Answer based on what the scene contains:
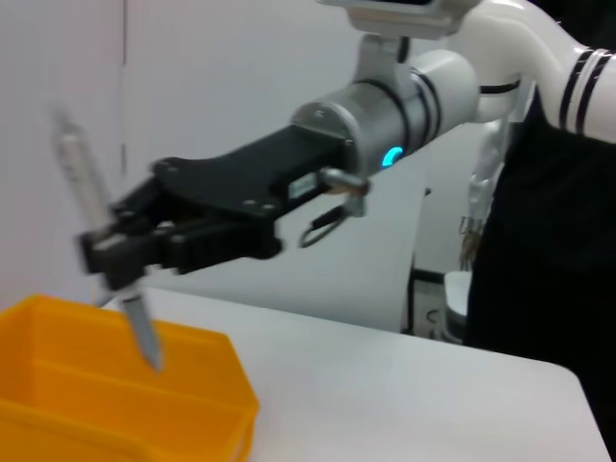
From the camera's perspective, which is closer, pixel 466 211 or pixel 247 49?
pixel 247 49

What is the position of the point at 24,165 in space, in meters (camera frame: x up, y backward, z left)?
(0.066, -0.573, 0.268)

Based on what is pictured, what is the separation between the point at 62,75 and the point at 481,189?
1922 mm

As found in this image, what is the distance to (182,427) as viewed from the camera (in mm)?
503

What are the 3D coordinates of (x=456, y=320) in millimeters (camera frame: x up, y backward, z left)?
(-290, -1966, -518)

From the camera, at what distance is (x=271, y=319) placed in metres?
0.769

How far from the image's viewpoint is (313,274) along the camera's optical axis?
2.614 feet

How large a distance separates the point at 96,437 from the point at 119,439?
16 millimetres

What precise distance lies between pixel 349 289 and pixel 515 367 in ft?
0.742

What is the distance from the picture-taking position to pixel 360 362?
0.687 meters

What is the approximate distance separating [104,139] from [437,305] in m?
2.190

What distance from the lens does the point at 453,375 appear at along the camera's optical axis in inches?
26.79

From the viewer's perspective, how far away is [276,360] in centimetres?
67.5

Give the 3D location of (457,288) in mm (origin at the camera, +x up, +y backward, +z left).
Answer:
(-200, -2139, -568)

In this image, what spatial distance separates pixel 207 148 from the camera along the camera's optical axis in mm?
757

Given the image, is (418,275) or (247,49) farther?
(418,275)

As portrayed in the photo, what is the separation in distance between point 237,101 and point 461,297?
5.044 ft

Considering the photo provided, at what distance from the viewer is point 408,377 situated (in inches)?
26.25

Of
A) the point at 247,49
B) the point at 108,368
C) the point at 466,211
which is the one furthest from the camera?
the point at 466,211

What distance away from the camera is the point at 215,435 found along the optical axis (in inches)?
19.50

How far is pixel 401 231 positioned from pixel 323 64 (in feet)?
0.762

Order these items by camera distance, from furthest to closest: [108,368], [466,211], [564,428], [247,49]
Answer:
1. [466,211]
2. [247,49]
3. [564,428]
4. [108,368]

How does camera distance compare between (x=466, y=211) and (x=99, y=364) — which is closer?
(x=99, y=364)
